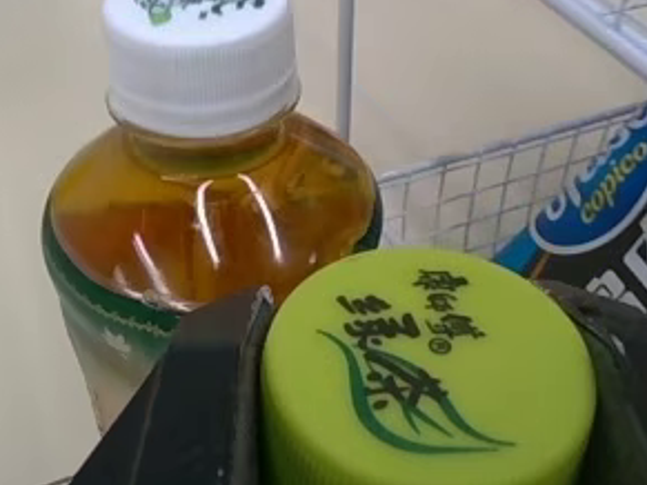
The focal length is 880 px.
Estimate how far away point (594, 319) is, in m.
0.086
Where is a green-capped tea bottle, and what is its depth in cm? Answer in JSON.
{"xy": [425, 408], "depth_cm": 7.5}
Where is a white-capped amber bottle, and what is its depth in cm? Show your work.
Position in the image: (201, 192)
Opposite edges: (43, 236), (300, 115)
Size in pixels = sqrt((300 - 43)^2 + (236 - 115)^2) = 284 px
Actual size ≈ 5.0 cm
Distance from the camera = focal length * actual size / size in pixels = 880 * 5.0 / 284 = 15.5 cm
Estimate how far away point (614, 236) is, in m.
0.220
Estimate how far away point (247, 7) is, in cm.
13.1
